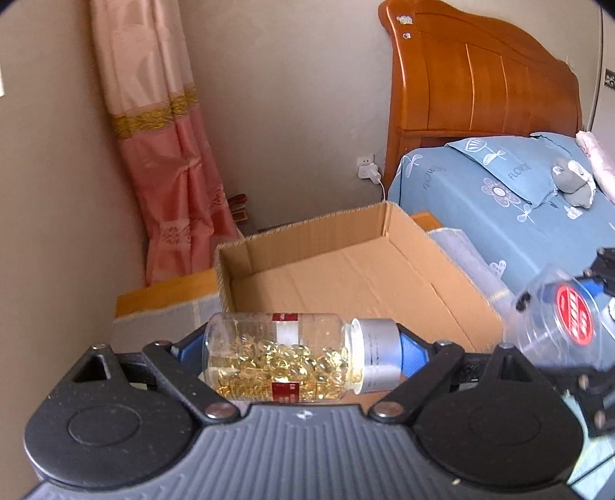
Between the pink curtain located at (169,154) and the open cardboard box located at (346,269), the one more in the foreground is the open cardboard box.
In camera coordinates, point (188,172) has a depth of 663 millimetres.
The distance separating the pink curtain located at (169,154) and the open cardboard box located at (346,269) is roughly 514 millimetres.
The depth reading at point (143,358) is 83 millimetres.
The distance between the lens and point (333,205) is 1265 millimetres.
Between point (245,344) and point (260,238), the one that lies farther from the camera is point (260,238).
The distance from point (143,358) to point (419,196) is 982 millimetres.
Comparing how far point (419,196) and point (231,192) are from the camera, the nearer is point (419,196).
